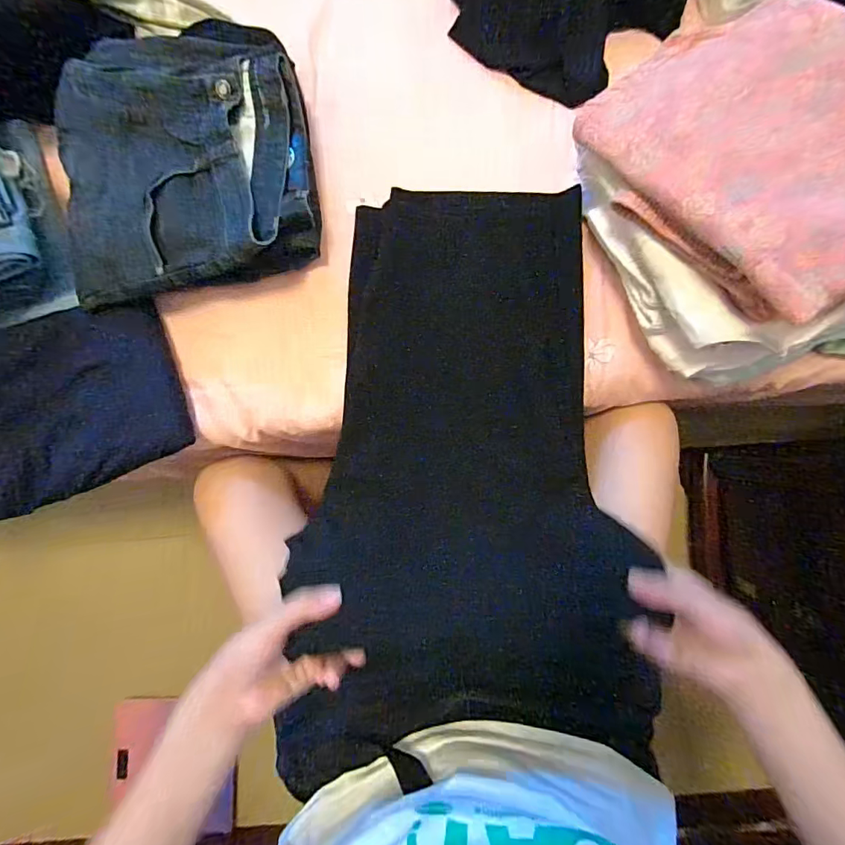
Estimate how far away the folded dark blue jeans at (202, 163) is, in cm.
50.2
